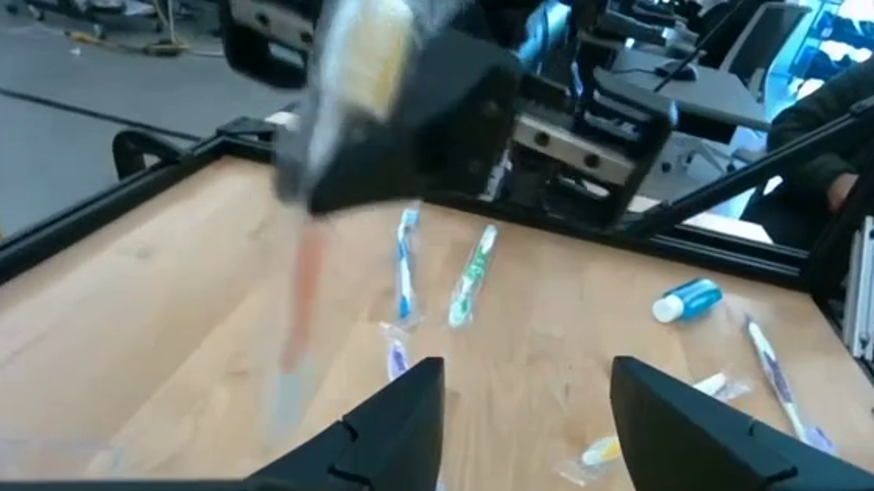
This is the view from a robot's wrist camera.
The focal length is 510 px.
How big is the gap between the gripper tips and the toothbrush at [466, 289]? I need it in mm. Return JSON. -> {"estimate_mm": 354}
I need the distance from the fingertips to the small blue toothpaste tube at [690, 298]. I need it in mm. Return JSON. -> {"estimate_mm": 434}
